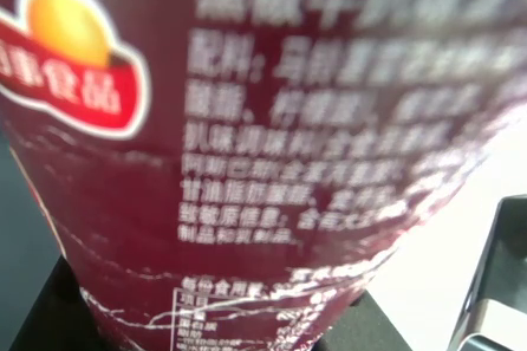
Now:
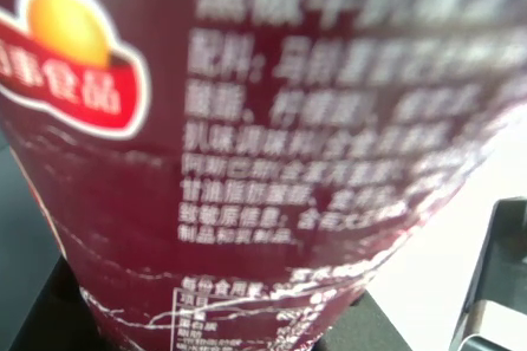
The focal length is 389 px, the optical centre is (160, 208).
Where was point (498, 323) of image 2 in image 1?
[499, 322]
